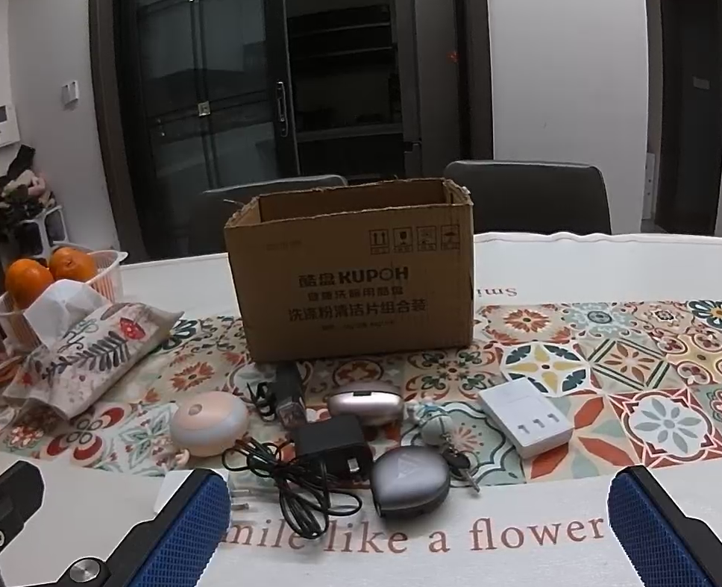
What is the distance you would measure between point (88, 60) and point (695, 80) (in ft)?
11.93

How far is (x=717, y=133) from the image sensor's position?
2.26 m

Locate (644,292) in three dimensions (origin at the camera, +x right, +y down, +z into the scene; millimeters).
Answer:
(380, -9, 538)

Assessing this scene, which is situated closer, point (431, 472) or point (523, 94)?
point (431, 472)

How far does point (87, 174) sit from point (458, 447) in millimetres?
2013

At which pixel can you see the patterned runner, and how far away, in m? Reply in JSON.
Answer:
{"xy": [672, 378], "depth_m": 0.363}

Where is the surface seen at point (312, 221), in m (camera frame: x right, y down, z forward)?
(-0.043, -0.064, 0.406)

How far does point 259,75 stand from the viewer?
1.62 meters

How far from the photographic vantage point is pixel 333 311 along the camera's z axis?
1.453 ft

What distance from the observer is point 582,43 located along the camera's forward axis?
1296 mm

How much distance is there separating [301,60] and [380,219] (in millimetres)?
1579

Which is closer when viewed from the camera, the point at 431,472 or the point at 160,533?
the point at 160,533

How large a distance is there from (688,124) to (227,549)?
3694mm

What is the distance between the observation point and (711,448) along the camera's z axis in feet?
0.89

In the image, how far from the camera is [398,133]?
1833 mm

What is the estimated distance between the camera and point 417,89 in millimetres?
1679

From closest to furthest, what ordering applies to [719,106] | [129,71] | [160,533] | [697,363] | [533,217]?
[160,533], [697,363], [533,217], [129,71], [719,106]

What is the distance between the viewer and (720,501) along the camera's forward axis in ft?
0.74
